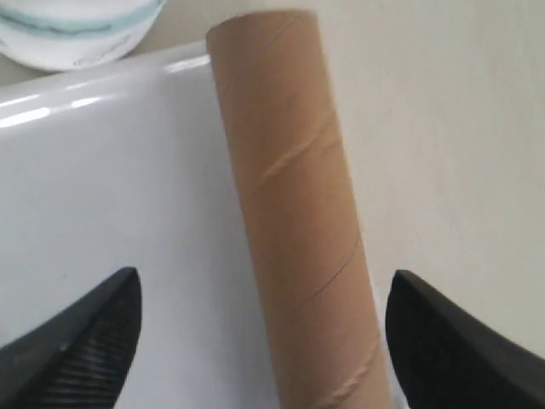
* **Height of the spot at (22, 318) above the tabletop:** 0 inches
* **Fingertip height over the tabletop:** 4 inches
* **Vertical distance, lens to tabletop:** 8 inches
